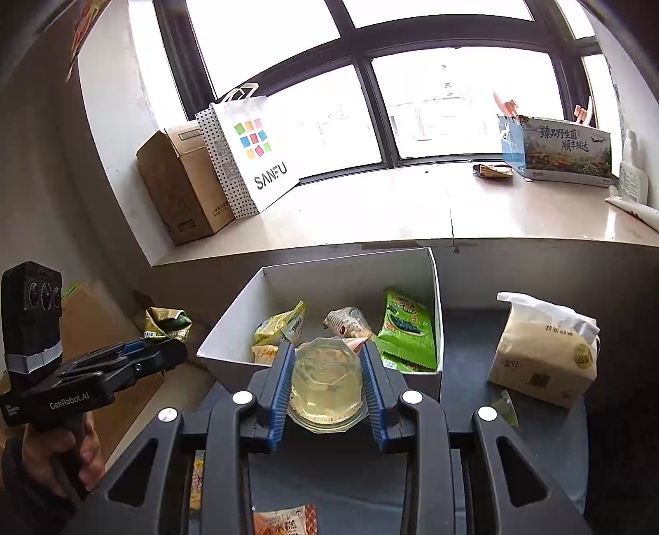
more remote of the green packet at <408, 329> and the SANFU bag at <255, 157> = the SANFU bag
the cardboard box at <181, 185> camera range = 25.7 inches
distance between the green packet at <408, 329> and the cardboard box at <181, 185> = 29.3 inches
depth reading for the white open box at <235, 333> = 14.4 inches
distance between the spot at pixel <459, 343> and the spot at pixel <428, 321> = 2.4 inches
